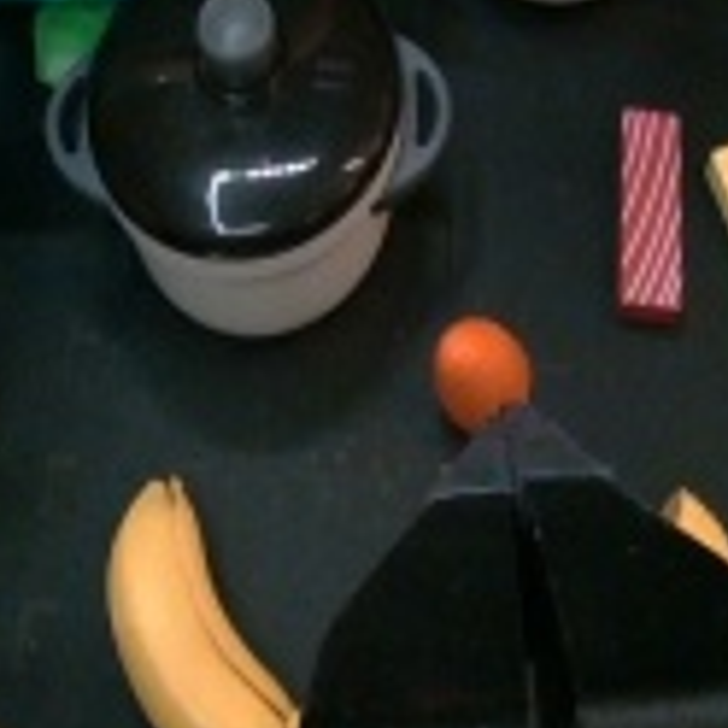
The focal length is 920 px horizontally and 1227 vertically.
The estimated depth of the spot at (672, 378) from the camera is 355 mm.
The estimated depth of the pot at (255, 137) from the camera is 321 mm.
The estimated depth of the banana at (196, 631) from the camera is 308 mm.
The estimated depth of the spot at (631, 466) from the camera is 343 mm.
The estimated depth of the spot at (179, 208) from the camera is 318 mm.
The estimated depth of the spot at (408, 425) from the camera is 355 mm.
